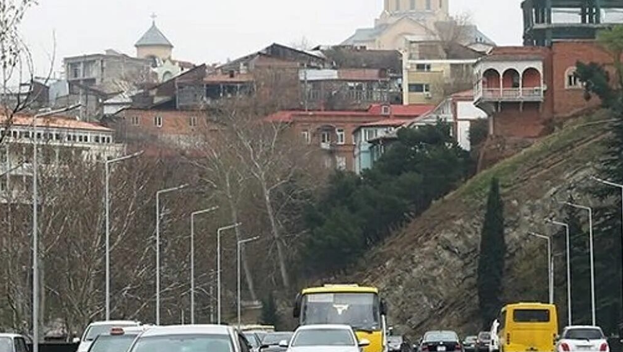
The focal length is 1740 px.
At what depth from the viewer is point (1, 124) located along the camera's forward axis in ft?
200

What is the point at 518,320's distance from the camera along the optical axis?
252 ft

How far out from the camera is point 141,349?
2331 cm

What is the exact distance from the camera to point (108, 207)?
263 feet

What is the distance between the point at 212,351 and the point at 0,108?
49637 millimetres

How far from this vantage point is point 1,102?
68062mm

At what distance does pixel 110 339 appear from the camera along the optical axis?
34676mm

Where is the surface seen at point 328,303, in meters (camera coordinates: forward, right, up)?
(52.53, 0.52, -3.87)

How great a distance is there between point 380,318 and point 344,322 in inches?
84.2

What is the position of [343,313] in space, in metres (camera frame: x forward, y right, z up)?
(52.22, 0.97, -4.13)

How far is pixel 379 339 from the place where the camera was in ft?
173

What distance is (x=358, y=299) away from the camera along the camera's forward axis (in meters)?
52.6

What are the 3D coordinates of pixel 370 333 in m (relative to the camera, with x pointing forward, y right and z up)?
(52.27, 1.77, -4.75)

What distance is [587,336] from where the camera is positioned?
61.0 meters
